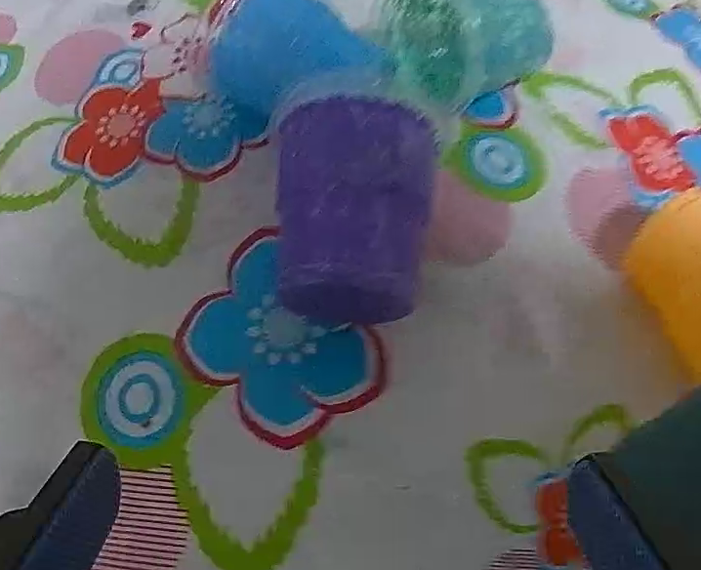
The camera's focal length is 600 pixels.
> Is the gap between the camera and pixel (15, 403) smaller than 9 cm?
No.
